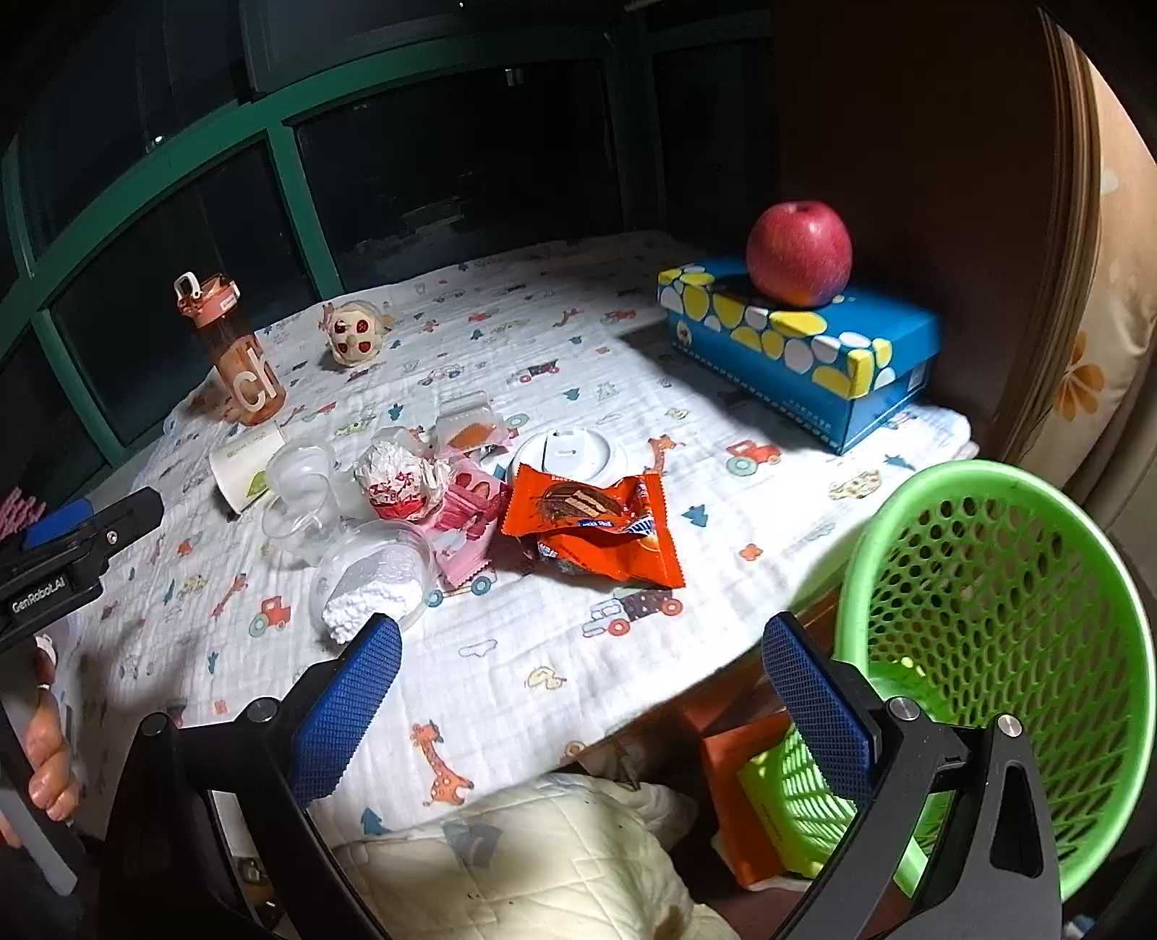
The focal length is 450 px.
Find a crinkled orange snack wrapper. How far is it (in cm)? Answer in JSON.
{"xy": [612, 530], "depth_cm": 24.1}
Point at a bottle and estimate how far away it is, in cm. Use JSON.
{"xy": [246, 377], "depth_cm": 44.4}
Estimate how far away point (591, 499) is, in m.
0.266
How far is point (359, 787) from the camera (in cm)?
17.6
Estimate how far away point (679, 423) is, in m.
0.346
